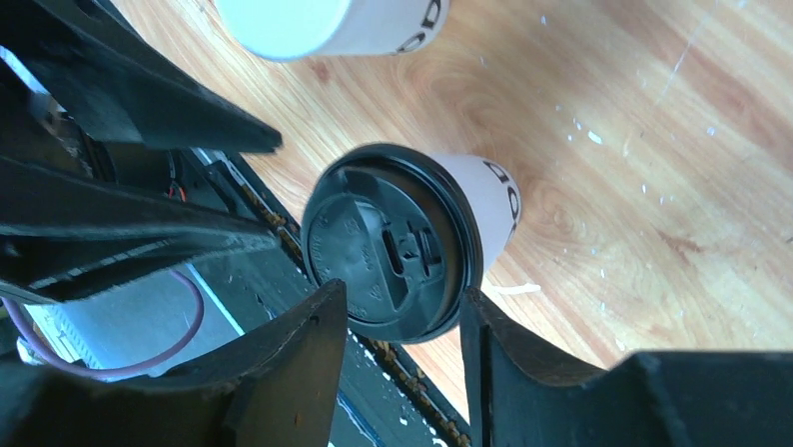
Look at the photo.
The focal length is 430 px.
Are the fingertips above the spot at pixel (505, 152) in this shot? no
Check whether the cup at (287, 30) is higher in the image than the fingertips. yes
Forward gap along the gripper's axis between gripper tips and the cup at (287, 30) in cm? 10.3
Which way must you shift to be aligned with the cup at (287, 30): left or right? left
